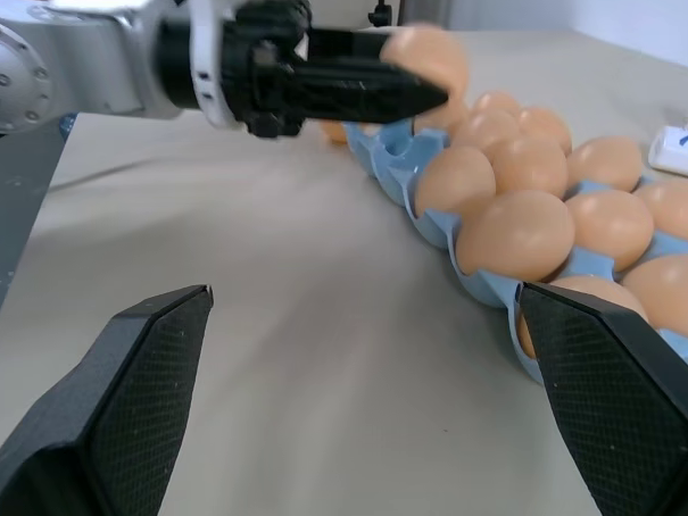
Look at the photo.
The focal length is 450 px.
1. Say the depth of the egg carton near <384, 149>.
around 0.286 m
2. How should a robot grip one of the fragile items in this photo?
Gently, with light, even pressure
3. How much depth separates pixel <172, 39> from pixel <75, 225>?
around 0.039 m
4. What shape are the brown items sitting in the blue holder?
They are rounded ovals.
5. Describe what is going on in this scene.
A robot arm with a black gripper is holding a brown egg near a blue tray filled with more eggs. The tray sits on a pale tabletop, and two dark gripper fingers frame the view from the bottom corners.
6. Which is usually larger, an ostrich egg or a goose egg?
An ostrich egg is usually larger than a goose egg.
